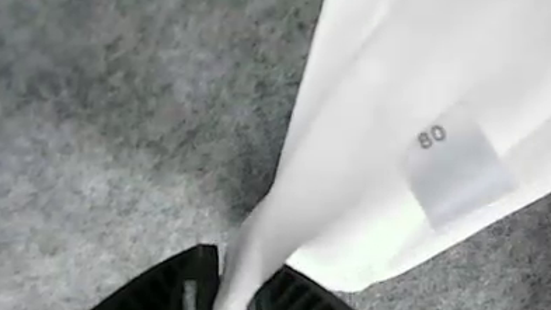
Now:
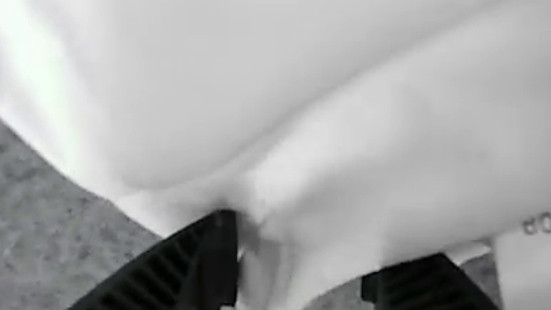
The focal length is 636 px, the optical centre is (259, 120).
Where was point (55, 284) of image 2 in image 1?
out of view
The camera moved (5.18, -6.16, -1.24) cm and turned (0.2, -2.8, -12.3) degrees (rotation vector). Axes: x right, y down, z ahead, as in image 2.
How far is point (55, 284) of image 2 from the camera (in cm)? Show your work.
Match in image 1: out of view, so can't triangulate
Depth by eye ~ 13.3 cm
